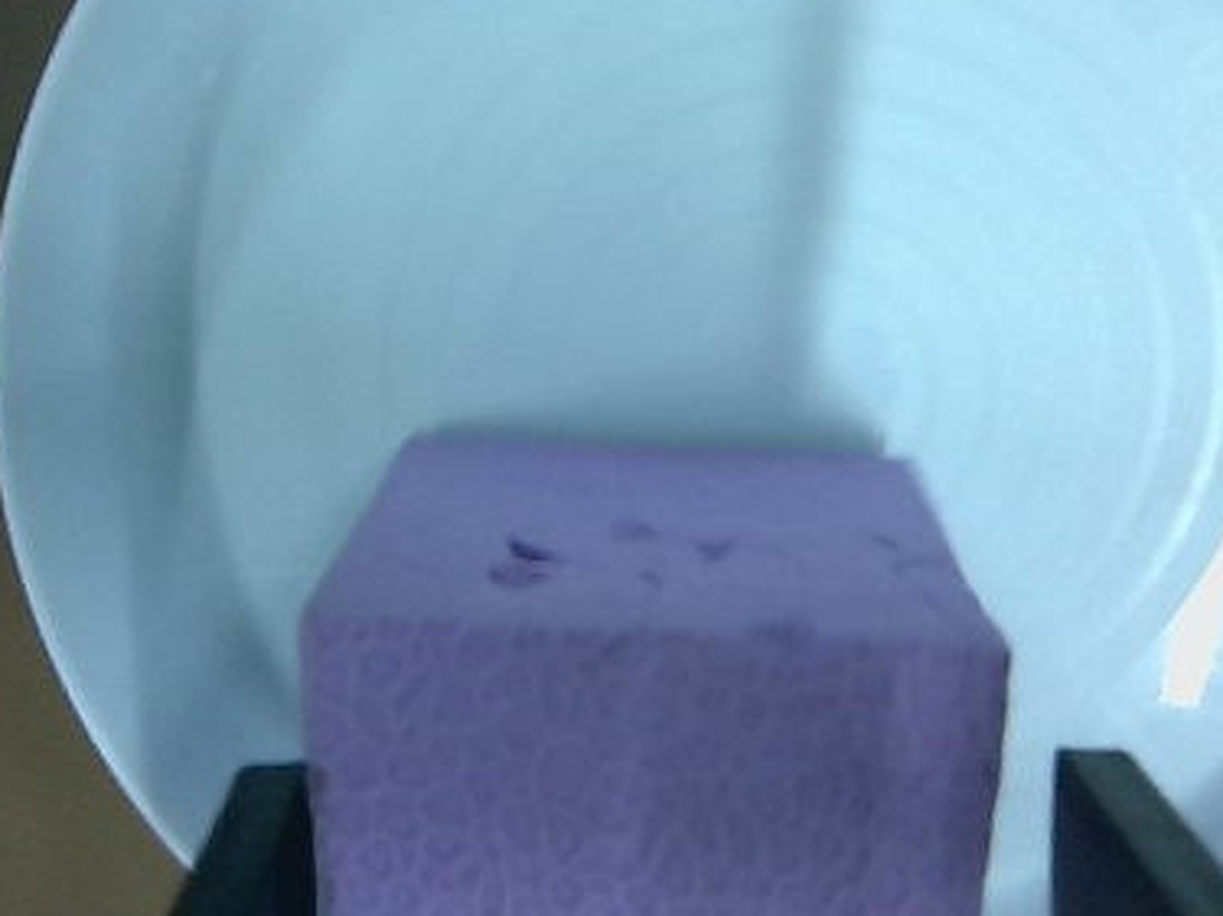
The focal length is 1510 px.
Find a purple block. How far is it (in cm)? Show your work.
Location: (657, 712)
Edges: (308, 746), (999, 746)
Size in the image = 999 - 308 = 691 px
Physical size: about 6.4 cm
Distance = focal length * physical size / size in the image = 1510 * 6.4 / 691 = 14.0 cm
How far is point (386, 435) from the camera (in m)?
0.19
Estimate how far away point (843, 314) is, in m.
0.19
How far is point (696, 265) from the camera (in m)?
0.19
